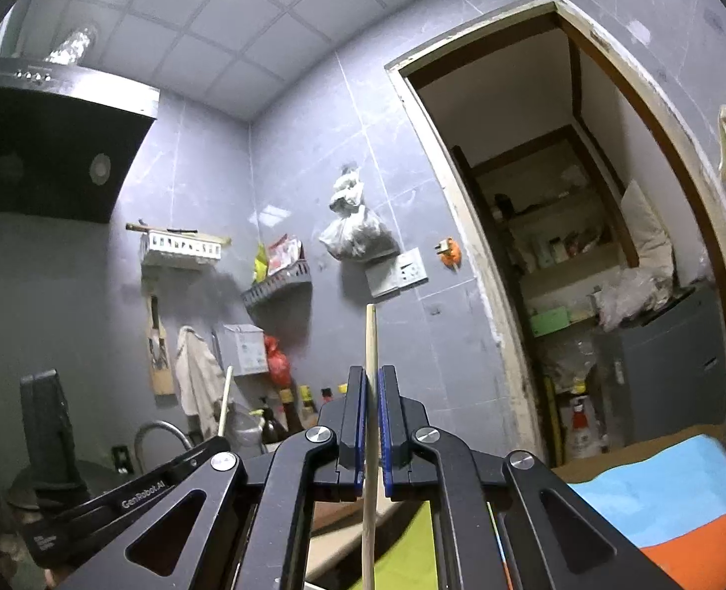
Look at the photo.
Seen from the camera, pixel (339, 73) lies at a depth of 1.006 m.
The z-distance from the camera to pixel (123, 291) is 0.679 m.
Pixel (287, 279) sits 0.921 m from the camera.
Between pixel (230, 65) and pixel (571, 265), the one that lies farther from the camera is pixel (571, 265).
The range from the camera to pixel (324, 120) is 1.023 m.
